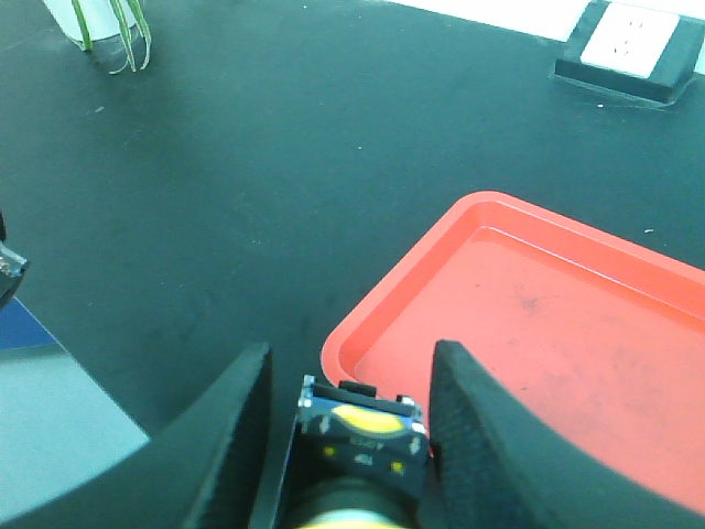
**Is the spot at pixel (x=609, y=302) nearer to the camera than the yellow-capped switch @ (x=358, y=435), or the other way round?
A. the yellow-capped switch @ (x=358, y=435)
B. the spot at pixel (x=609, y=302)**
A

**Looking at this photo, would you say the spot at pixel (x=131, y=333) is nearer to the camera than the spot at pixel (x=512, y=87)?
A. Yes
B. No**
A

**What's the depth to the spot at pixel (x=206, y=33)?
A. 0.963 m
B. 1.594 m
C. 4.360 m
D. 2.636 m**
A

